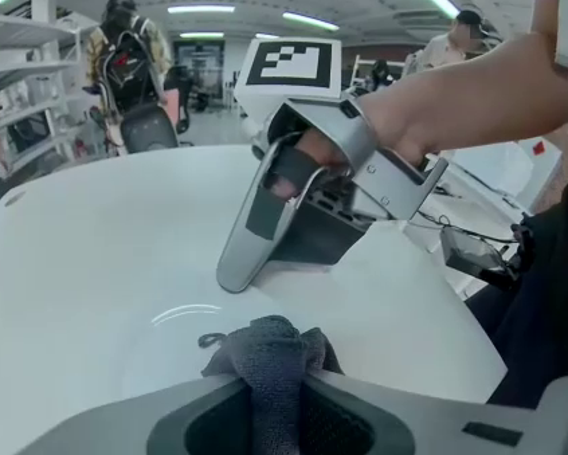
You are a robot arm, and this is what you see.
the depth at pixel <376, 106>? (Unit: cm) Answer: 12.8 centimeters.
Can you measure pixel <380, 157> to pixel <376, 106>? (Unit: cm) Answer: 3.6 centimeters.
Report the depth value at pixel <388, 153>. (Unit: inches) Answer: 5.3 inches.
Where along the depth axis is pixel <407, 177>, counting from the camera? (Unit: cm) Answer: 13.6 centimeters.
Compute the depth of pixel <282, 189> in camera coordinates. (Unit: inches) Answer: 5.1 inches.
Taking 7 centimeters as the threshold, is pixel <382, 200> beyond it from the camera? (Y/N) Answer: Y.
